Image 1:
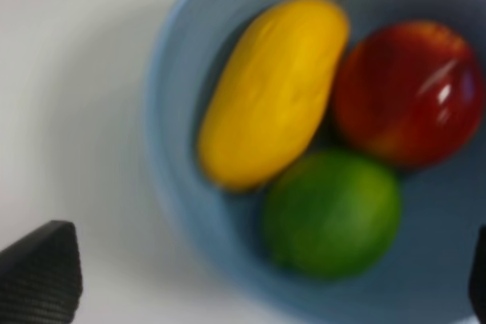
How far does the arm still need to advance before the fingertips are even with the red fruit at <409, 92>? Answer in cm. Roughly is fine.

Around 11 centimeters forward.

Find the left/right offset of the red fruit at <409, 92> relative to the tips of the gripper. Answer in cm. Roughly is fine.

7 centimeters right or so.

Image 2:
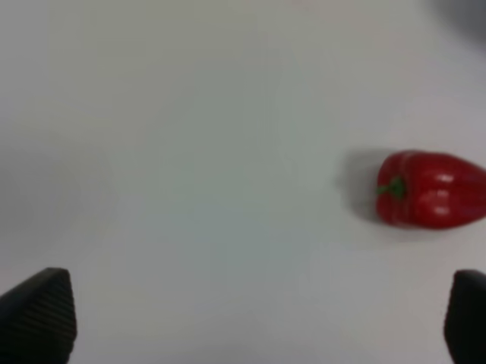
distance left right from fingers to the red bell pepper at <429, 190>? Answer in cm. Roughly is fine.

15 centimeters right.

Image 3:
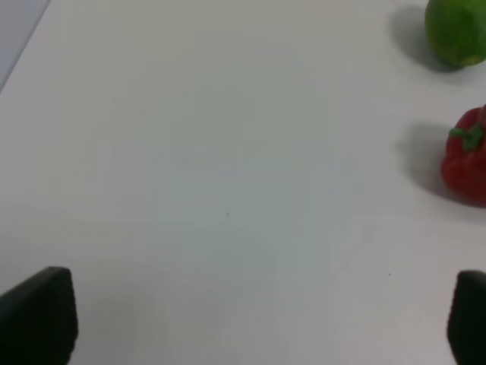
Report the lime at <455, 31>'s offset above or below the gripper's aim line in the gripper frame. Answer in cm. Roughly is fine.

Shift 4 centimeters up to line up.

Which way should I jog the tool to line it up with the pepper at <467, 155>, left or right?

Pretty sure it's right.

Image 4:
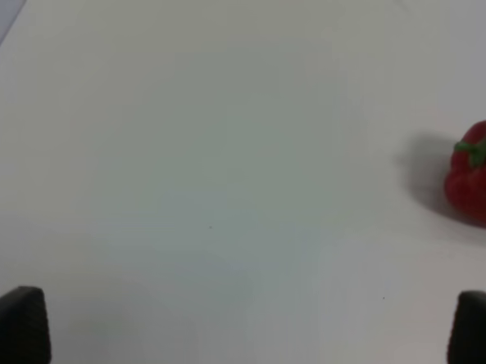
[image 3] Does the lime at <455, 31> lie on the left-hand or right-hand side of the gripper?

right

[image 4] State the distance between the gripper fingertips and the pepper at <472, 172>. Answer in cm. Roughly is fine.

That's about 31 centimeters.

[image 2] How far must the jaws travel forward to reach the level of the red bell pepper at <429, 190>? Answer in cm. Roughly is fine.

Looks like 25 centimeters.

